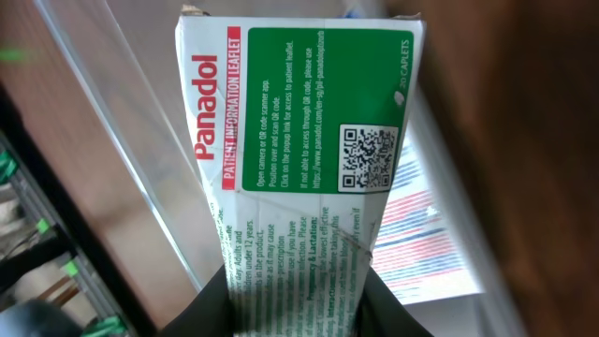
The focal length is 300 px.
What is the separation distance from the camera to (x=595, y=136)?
0.151 meters

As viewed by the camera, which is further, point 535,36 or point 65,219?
point 65,219

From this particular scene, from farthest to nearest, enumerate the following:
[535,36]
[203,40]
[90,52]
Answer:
[90,52] > [535,36] > [203,40]

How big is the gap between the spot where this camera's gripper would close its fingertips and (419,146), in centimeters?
12.7

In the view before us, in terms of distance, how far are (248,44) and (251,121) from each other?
0.015 m

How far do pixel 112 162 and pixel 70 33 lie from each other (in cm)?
12.7

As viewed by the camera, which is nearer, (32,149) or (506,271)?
(506,271)

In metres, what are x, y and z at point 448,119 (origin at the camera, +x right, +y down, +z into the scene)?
(0.088, -0.028, 0.175)

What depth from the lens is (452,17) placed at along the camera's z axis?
15.9cm

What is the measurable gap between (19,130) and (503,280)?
20.11 inches

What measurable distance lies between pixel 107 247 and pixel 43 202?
0.296 ft

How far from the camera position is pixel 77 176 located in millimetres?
350

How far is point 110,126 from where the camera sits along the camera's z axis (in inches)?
11.78

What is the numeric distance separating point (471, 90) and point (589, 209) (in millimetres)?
89

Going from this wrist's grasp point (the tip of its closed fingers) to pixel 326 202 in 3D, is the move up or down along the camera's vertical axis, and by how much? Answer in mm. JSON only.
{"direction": "up", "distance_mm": 27}

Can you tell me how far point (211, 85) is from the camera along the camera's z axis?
0.062m

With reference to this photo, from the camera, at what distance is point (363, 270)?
68mm

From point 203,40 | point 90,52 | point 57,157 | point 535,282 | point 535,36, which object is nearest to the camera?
point 203,40

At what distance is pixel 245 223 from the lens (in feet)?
0.218

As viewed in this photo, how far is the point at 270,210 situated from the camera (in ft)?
0.215

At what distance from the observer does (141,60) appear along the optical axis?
0.256 metres

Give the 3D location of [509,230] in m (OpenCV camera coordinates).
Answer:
(0.128, 0.038, 0.181)

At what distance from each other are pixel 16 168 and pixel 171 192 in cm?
22.3

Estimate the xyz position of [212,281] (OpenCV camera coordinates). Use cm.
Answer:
(-2.0, 2.8, 7.4)

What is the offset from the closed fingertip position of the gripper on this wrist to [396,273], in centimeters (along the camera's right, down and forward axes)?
(6.9, 3.9, 11.5)

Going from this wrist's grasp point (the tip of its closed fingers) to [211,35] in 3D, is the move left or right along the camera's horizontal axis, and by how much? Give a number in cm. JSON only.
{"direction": "left", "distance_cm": 1.7}

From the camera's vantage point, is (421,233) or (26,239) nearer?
(421,233)
